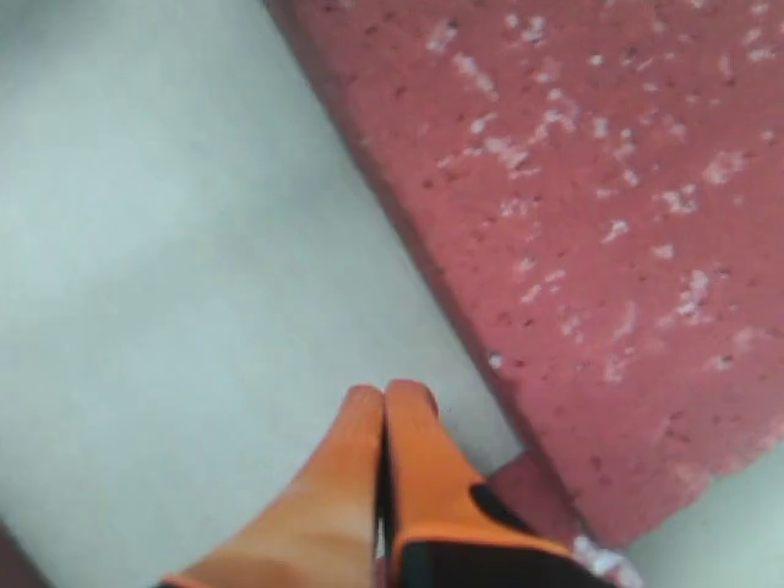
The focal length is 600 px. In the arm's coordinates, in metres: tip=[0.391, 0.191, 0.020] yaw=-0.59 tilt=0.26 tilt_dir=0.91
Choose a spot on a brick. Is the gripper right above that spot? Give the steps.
Brick: pixel (587, 208)
Going straight down, the gripper lands at: (383, 378)
Error right in the image ≈ 0.034 m
Error up in the image ≈ 0.044 m
Image right, in the arm's axes = (cos(yaw), sin(yaw)) = (cos(-0.59), sin(-0.59)) = (0.831, -0.556)
Image up, in the arm's axes = (-sin(yaw), cos(yaw)) = (0.556, 0.831)
Move = error right × image right + error up × image up = 0.034 × (0.831, -0.556) + 0.044 × (0.556, 0.831) = (0.053, 0.018) m
Goal = tip + move = (0.391, 0.191) + (0.053, 0.018) = (0.444, 0.209) m
Distance to move = √(0.053² + 0.018²) = 0.056 m
Lined up (within 0.02 m)? 0.056 ≥ 0.02, so no
